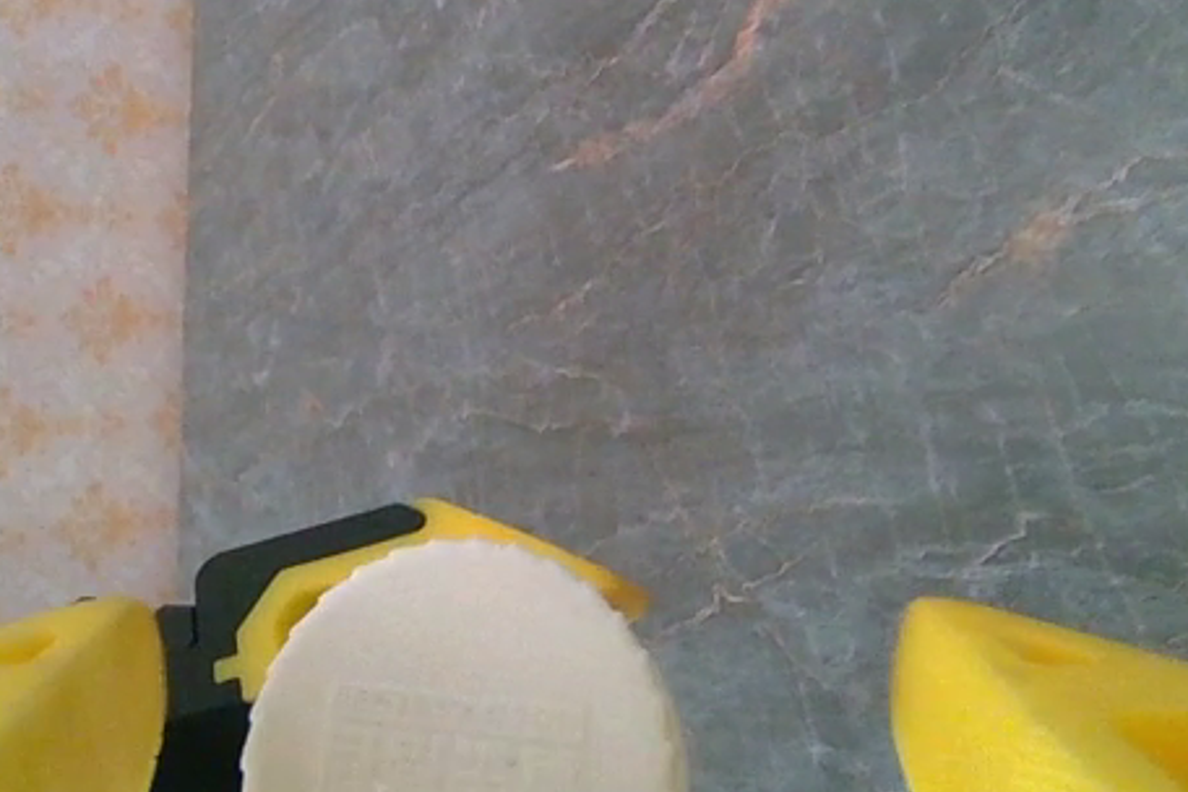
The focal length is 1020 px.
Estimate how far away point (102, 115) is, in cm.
69.0
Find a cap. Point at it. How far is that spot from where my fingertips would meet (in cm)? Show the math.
Where the fingertips would meet: pixel (527, 648), depth: about 9.3 cm
Cap: pixel (462, 725), depth: about 9.4 cm
Ahead = object depth - fingertip depth = 9.4 - 9.3 = 0.1 cm
Right of the fingertips: about -0.6 cm
Down from the fingertips: about 0.8 cm
Straight-line distance = sqrt(ahead^2 + right^2 + down^2) = sqrt(0.1^2 + (-0.6)^2 + 0.8^2) = 1.0 cm
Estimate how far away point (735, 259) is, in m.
0.331
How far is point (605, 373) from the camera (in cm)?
37.5
